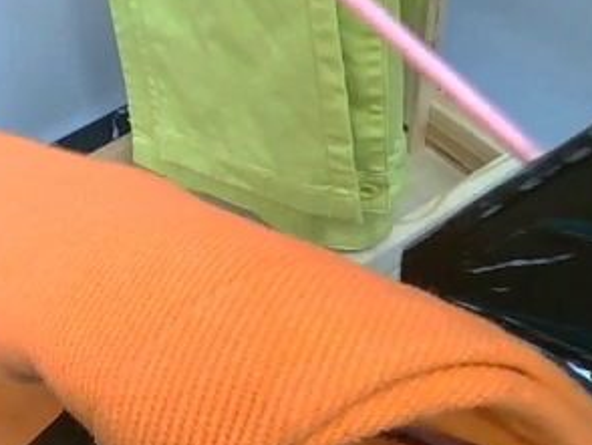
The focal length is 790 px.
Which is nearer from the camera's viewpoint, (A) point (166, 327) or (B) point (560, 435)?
(A) point (166, 327)

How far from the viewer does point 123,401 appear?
3.35 inches

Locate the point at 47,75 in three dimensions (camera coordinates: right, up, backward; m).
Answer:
(-0.232, 0.138, -0.717)

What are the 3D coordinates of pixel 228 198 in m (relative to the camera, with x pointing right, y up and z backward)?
(-0.051, 0.018, -0.585)

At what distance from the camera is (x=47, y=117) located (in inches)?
29.31

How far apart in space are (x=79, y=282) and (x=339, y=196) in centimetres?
39.7

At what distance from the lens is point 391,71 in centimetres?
46.9

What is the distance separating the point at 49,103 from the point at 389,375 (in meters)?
0.704

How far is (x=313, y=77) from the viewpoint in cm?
45.3

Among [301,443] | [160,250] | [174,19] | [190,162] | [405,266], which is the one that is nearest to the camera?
[301,443]

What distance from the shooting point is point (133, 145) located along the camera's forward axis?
2.050 ft

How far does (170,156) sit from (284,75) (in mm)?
161

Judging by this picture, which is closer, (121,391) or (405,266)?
(121,391)

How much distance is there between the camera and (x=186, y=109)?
56.1 centimetres

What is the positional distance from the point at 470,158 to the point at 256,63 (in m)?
0.258

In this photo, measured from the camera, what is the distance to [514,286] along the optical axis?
0.165m

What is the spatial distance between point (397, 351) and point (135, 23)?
1.628 ft

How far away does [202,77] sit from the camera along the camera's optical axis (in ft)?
1.732

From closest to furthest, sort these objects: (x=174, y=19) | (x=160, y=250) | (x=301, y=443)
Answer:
(x=301, y=443) → (x=160, y=250) → (x=174, y=19)

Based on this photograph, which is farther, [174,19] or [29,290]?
[174,19]

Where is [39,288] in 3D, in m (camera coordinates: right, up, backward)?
(-0.036, -0.009, -0.107)

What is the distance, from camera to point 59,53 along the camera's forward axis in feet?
2.334

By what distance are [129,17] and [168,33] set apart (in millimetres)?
43
